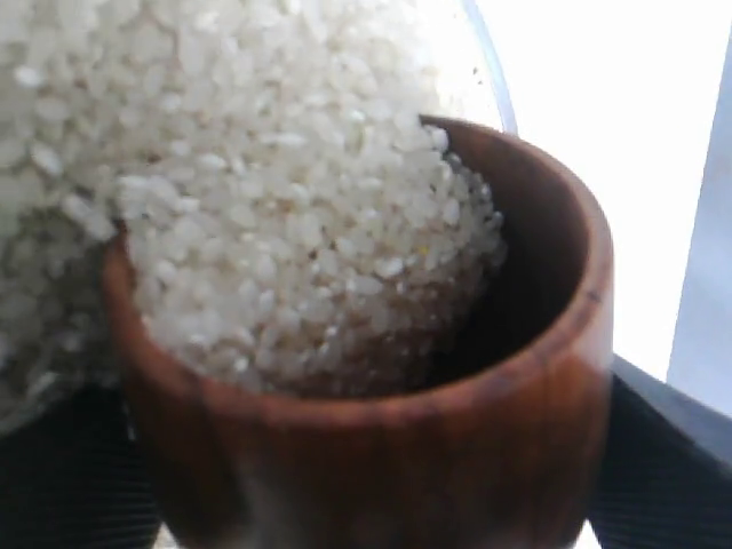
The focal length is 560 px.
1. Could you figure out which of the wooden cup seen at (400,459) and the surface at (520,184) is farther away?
the surface at (520,184)
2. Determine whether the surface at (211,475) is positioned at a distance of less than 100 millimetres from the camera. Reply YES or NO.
YES
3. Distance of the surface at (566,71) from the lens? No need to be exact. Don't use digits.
two hundred thirty-nine millimetres
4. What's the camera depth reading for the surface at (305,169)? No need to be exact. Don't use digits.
ninety-two millimetres
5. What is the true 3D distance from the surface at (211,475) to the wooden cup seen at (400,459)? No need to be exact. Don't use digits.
twenty-three millimetres
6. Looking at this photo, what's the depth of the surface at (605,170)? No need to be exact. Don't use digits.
two hundred seventy-five millimetres
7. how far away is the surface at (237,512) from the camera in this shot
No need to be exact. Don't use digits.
sixty-eight millimetres
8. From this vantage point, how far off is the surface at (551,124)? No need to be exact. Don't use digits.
two hundred thirty-eight millimetres
